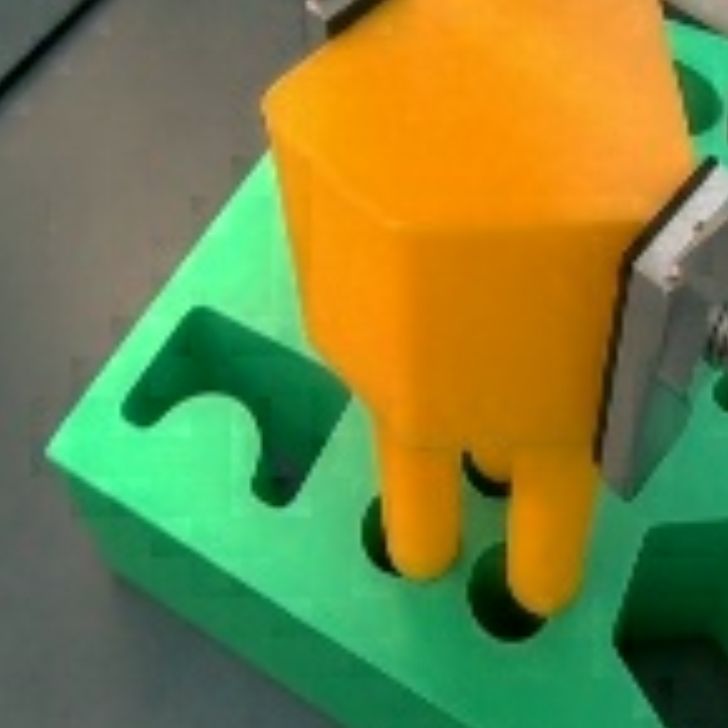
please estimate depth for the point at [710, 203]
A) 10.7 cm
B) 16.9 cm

A)

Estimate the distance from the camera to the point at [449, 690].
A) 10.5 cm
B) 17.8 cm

B)

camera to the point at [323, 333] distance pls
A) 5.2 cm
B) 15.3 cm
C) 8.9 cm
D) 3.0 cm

B)

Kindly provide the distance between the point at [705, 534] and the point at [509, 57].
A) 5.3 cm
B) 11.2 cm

B)

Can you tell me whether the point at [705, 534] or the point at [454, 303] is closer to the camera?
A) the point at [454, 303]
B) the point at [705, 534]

A)

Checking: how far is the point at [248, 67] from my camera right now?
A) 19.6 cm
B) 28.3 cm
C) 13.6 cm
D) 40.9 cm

D)

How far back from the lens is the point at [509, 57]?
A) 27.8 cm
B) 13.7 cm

B)

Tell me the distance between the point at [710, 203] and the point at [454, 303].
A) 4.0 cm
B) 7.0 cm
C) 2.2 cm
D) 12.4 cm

A)

